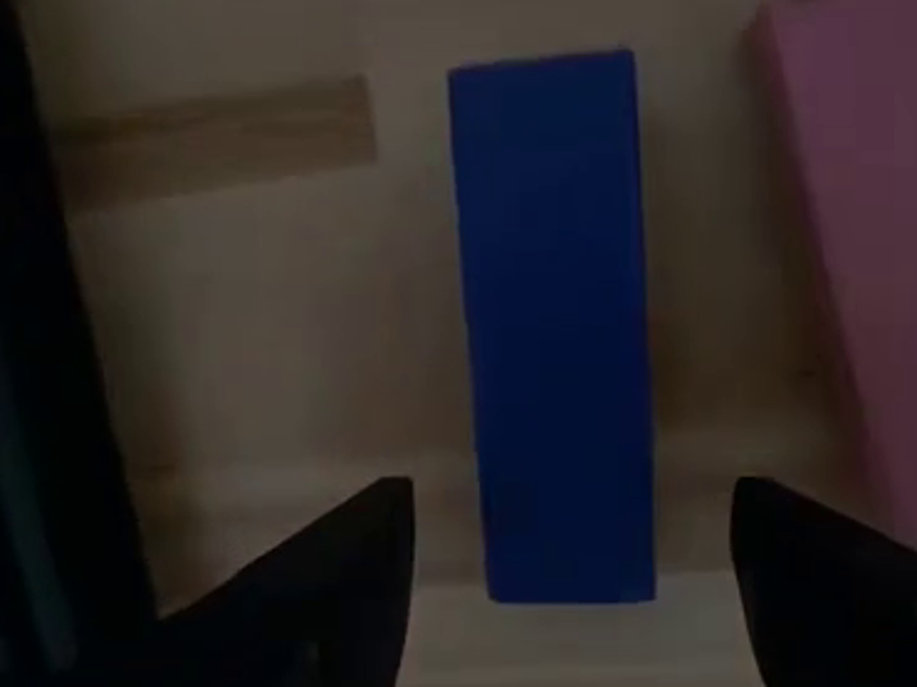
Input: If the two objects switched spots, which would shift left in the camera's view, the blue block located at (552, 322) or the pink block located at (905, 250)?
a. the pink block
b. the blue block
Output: a
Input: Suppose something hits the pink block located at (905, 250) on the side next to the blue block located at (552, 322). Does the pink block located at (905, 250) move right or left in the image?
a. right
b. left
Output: a
